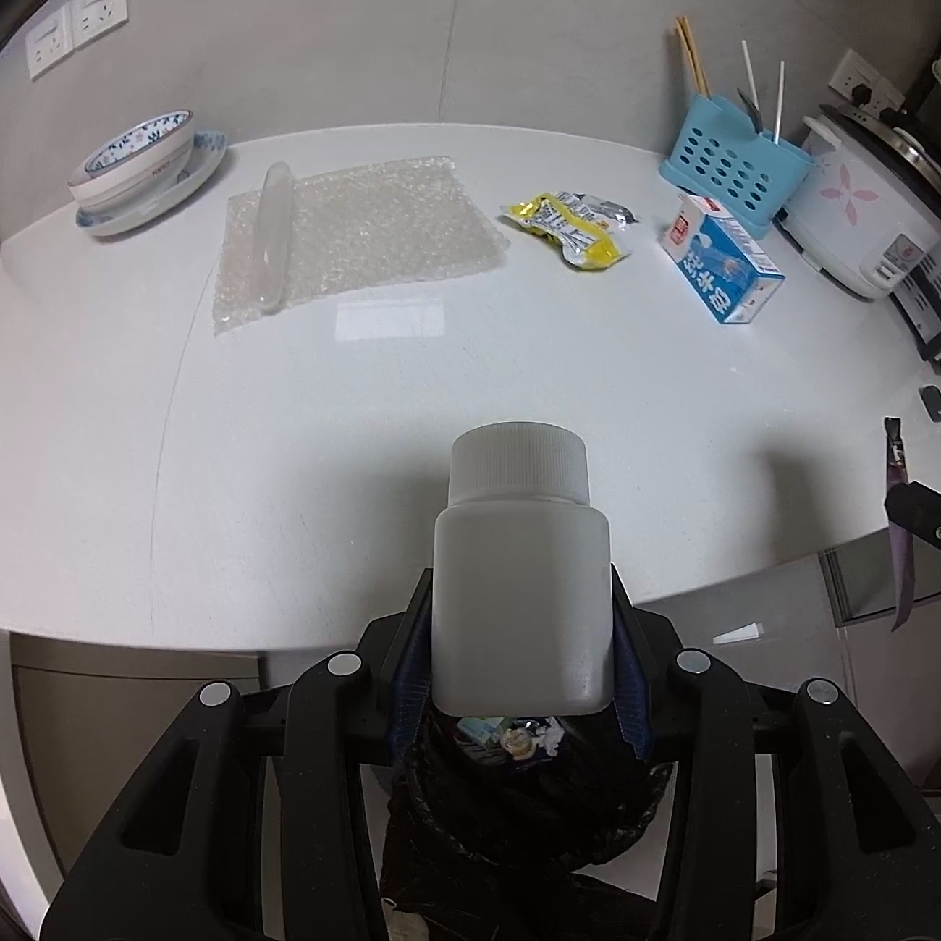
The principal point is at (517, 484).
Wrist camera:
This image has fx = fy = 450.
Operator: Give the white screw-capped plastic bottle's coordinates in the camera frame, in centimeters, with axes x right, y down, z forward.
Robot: (0.1, 1.9, 9.2)
